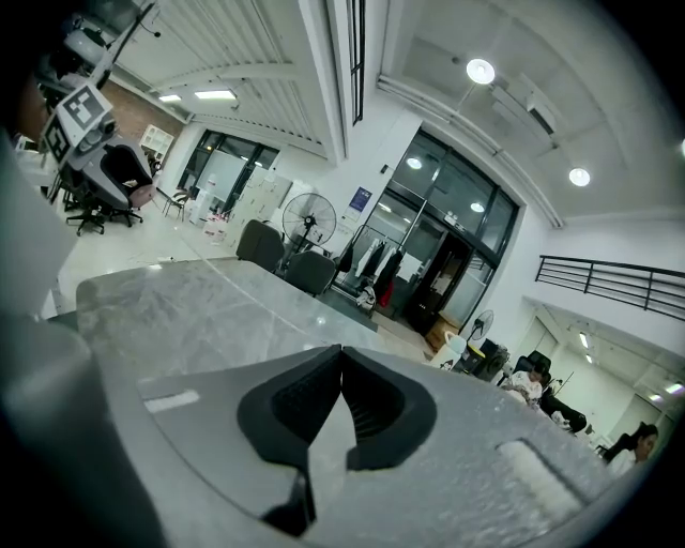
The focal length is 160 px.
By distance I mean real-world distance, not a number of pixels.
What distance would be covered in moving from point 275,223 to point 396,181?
2.697m

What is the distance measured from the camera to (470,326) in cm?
321.7

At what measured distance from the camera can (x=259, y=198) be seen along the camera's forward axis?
2765mm

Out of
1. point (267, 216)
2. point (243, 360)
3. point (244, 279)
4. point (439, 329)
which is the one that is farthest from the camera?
point (439, 329)

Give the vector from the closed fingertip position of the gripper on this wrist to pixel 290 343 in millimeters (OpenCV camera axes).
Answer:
(-121, 133, 256)

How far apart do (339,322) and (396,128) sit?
13.423 ft

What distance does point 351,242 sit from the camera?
3.159m

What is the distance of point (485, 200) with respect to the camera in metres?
3.193

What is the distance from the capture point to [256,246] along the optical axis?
1.332 metres

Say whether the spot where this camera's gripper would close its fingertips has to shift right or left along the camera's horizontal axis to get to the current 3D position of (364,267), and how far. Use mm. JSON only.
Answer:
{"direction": "right", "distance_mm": 402}

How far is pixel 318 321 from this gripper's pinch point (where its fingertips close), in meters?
0.447

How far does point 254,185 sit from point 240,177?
133.1 cm

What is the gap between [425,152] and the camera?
3117 millimetres

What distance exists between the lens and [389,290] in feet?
10.050

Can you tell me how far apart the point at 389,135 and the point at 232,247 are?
4057mm

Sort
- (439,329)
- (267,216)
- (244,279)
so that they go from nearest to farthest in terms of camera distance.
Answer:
1. (244,279)
2. (267,216)
3. (439,329)

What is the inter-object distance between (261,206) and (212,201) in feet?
7.134

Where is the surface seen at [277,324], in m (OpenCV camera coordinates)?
(-0.173, 0.154, 0.399)

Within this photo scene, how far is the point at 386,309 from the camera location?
3661mm

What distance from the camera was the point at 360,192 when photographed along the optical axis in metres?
3.035

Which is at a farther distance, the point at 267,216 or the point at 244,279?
the point at 267,216

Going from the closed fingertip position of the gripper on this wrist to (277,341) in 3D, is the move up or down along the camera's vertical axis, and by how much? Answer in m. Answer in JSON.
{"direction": "down", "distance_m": 0.122}

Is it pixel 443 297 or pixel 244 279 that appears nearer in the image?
pixel 244 279

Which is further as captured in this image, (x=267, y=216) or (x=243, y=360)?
(x=267, y=216)

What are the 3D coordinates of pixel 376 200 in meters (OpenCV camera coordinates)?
(0.659, -1.317, 3.038)

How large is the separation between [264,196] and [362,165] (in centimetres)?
202.6

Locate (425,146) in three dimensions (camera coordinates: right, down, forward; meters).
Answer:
(1.979, -2.905, 3.093)
